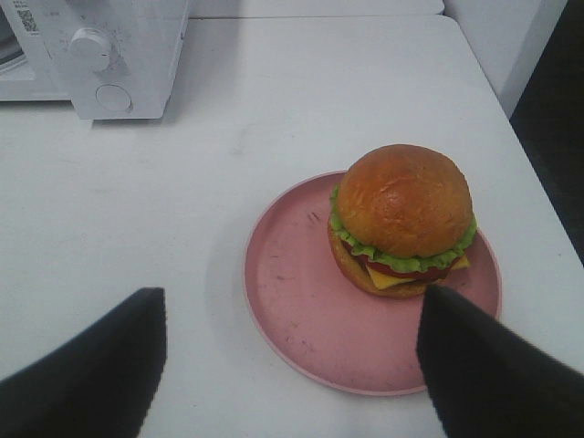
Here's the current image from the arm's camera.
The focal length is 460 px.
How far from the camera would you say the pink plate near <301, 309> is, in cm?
Roughly 37.7 centimeters.
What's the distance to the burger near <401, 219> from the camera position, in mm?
Around 327 millimeters.
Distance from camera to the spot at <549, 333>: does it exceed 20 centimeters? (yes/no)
Yes.
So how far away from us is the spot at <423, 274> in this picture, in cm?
The camera is 33.9 centimeters from the spot at <423, 274>.
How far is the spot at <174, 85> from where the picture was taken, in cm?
The spot at <174, 85> sits about 58.3 centimeters away.
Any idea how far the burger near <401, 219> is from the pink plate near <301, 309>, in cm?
Approximately 11.6 centimeters.
